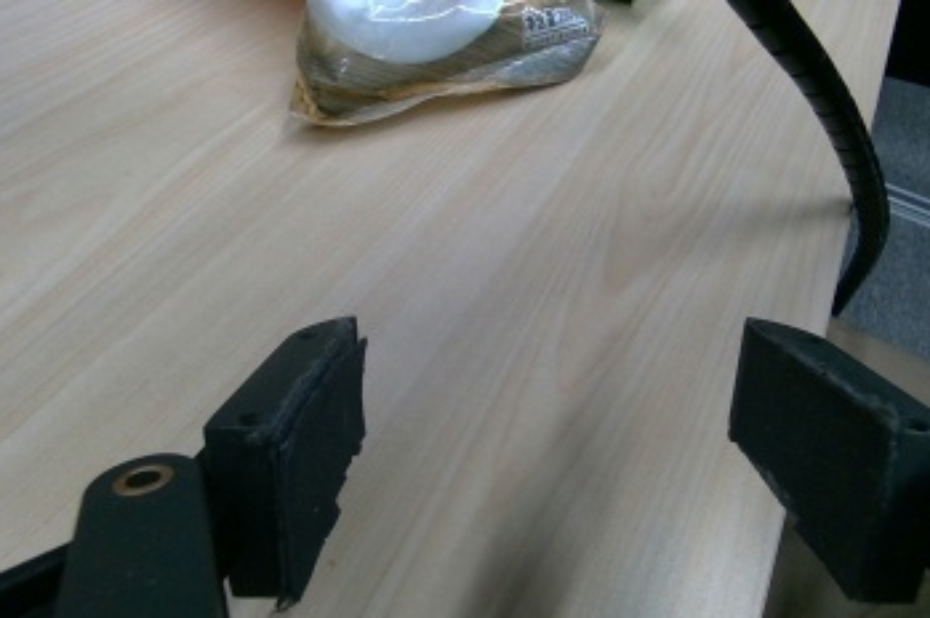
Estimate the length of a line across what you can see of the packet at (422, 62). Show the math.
Real size ≈ 12.2 cm
Opposite edges: (297, 62), (584, 62)
Size in pixels = 584 - 297 = 287 px
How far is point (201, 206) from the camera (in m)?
0.201
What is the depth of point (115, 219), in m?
0.194
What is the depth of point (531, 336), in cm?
18.1
